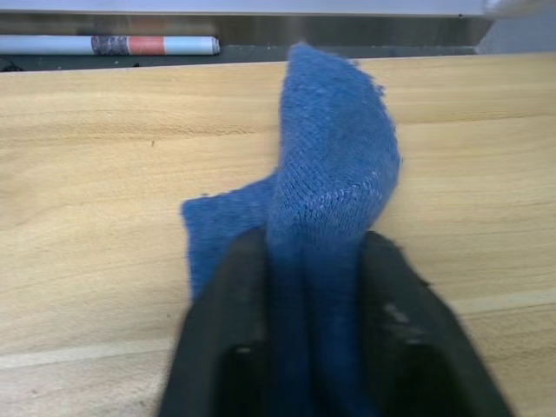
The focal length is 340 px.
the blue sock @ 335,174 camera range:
9 cm
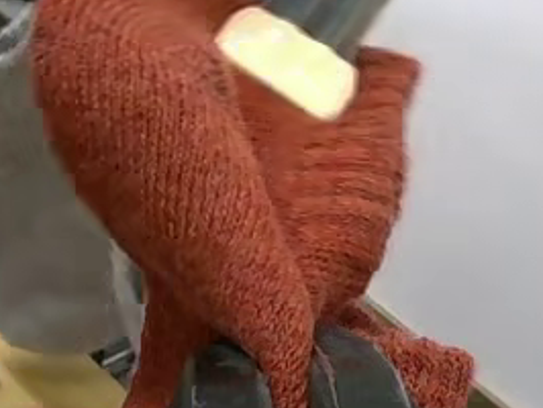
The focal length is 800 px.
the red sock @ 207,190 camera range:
9 cm
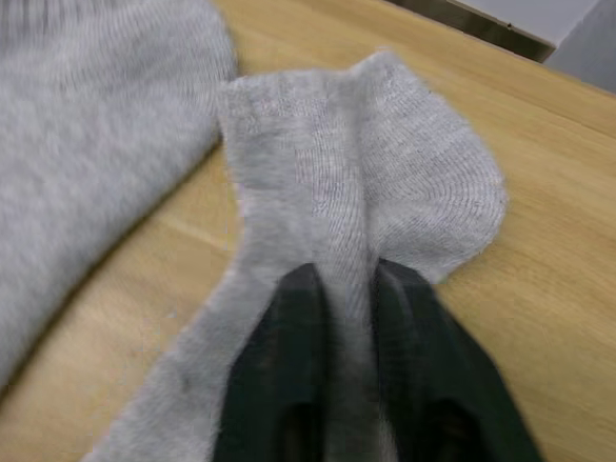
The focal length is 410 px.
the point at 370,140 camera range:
12 cm
